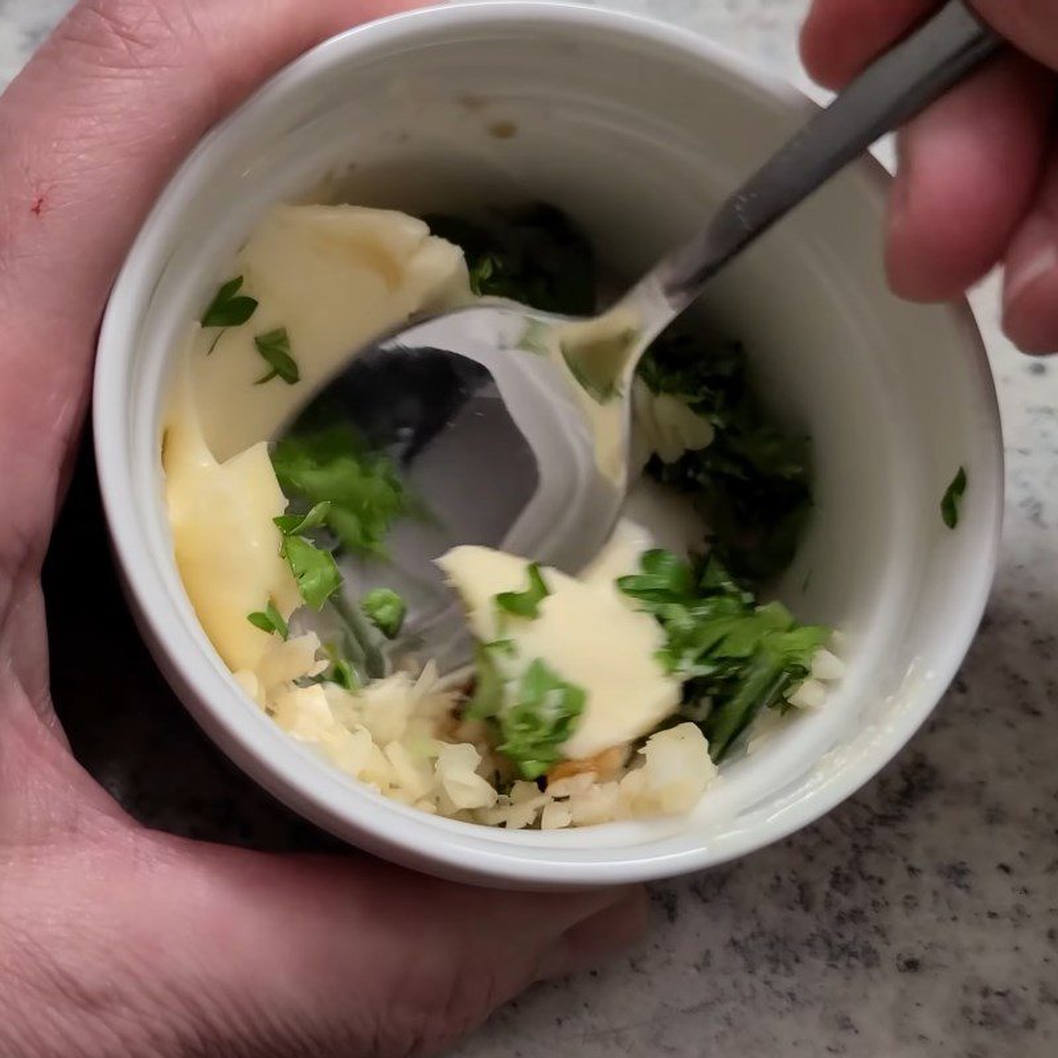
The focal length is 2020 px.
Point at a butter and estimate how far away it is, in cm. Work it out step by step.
Location: (316, 308)
Opposite edges: (200, 411), (419, 221)
Span in the image = sqrt((419 - 200)**2 + (411 - 221)**2) = 290 px
Actual span ~ 3.2 cm
Distance = focal length * actual span / span in the image = 2020 * 3.2 / 290 = 22.3 cm
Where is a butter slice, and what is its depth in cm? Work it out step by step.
Location: (574, 644)
Opposite edges: (452, 549), (667, 716)
Span in the image = sqrt((667 - 452)**2 + (716 - 549)**2) = 272 px
Actual span ~ 2.8 cm
Distance = focal length * actual span / span in the image = 2020 * 2.8 / 272 = 20.8 cm
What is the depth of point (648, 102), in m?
0.21
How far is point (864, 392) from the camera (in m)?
0.22
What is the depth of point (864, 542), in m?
0.22
